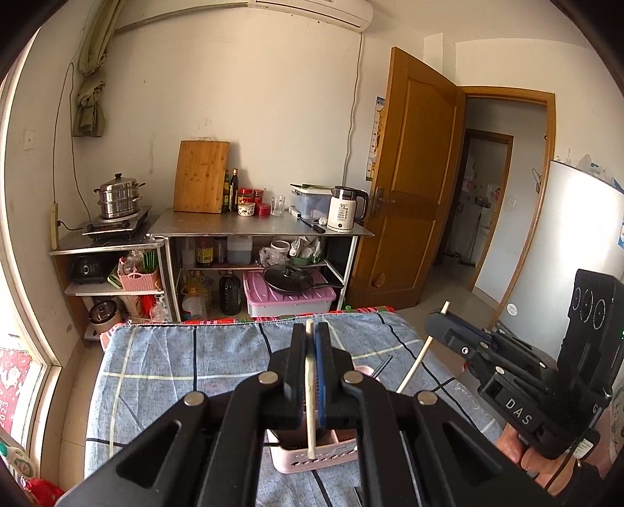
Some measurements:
Of the pink storage box located at <289, 300> and the pink utensil basket located at <314, 463>, which sits deeper in the scene?
a: the pink utensil basket
b: the pink storage box
b
Distance of the wooden door located at <410, 179> from the lens?
a: 0.64 m
b: 1.40 m
c: 3.06 m
b
Q: distance between the pink utensil basket located at <314, 463> and the kettle located at <345, 209>?
a: 0.74 m
b: 1.15 m
c: 0.31 m
d: 0.48 m
b
I want to know how far the blue checked tablecloth located at <176, 363> is from the camera.
a: 0.41 m
b: 0.18 m
c: 0.27 m
a
Let me know the depth of the kettle located at <345, 209>.
a: 1.23 m
b: 0.64 m
a
How far back from the lens is point <509, 200>?
a: 1.92 m
b: 0.89 m
a
